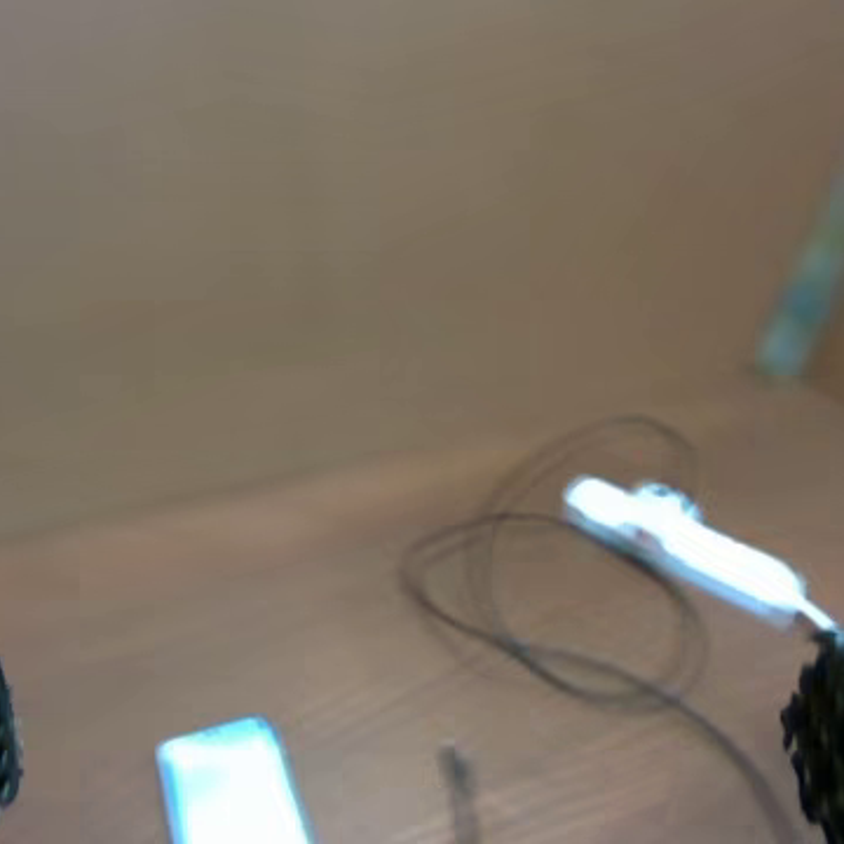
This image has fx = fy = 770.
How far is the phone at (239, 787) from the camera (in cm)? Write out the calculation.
Physical size ~ 8.0 cm
Opposite edges: (167, 802), (289, 777)
Size in the image = sqrt((289 - 167)**2 + (802 - 777)**2) = 125 px
Depth = focal length * physical size / size in the image = 770 * 8.0 / 125 = 49.3 cm
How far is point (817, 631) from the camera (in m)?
0.67
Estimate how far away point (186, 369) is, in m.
0.67
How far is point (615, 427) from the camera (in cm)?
92.4
